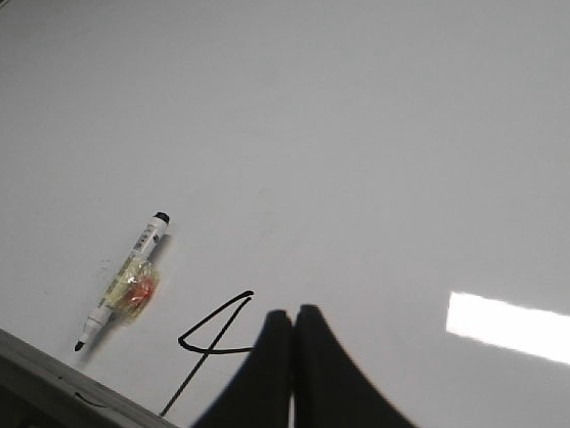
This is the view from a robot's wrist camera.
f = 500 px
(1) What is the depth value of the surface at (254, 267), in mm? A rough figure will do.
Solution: 413 mm
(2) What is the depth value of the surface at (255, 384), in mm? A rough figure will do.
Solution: 81 mm
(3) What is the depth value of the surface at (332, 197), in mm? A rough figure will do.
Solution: 433 mm
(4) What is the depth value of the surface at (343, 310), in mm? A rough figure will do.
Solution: 366 mm
